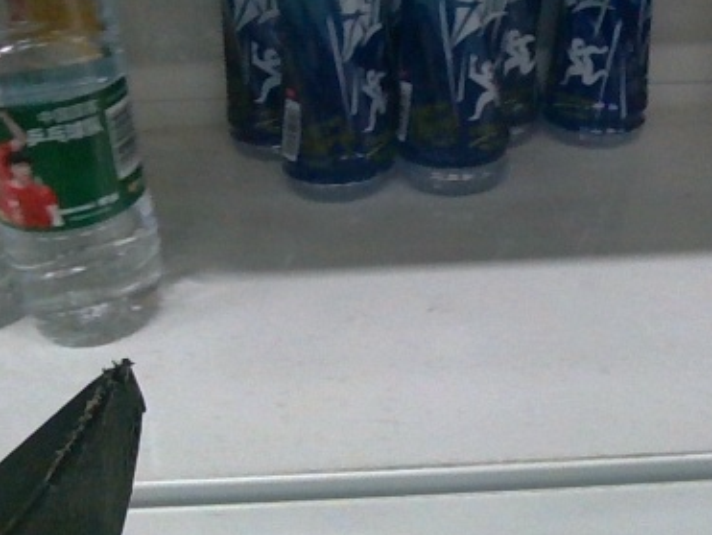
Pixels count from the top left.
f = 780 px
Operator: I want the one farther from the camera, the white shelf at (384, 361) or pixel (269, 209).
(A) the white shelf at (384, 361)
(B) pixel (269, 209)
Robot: B
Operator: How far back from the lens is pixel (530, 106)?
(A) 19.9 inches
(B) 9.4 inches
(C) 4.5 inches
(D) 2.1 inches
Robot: A
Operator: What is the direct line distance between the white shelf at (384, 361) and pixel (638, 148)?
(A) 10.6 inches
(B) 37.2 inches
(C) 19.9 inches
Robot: A
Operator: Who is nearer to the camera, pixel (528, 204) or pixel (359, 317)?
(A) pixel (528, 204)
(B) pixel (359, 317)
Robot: B
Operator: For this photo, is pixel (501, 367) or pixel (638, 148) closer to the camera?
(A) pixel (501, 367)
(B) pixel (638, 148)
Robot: A
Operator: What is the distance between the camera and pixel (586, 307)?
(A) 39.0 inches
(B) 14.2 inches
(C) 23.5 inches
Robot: B
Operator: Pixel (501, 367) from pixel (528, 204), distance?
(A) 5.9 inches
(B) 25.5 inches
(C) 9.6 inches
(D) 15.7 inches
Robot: A
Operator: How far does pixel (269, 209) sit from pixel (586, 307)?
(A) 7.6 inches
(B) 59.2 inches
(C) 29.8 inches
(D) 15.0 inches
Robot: A
